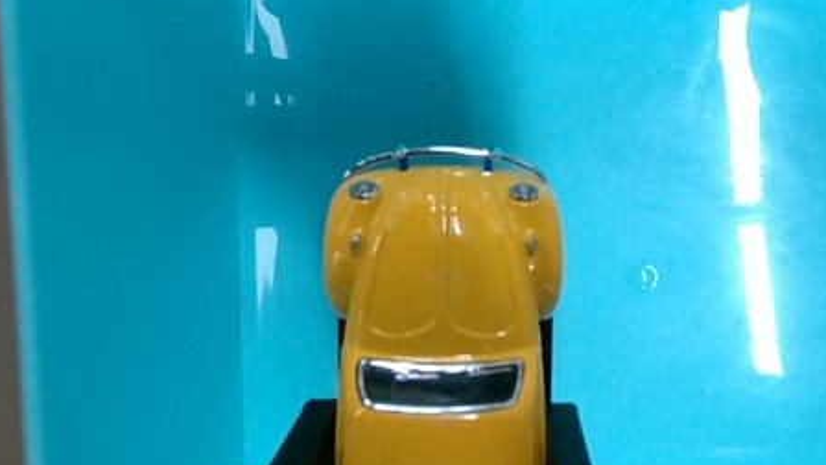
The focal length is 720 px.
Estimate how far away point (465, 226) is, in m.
0.14
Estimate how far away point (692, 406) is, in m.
0.26
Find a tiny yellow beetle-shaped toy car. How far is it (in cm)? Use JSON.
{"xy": [437, 393], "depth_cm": 13.2}
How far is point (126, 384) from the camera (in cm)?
20.3
